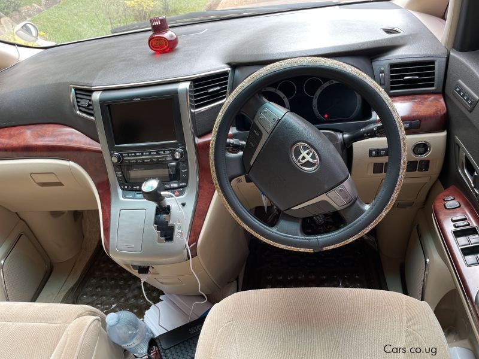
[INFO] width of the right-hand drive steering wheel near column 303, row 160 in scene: 0.39 m
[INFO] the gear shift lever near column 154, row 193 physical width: 0.05 m
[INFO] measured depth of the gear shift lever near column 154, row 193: 1.23 m
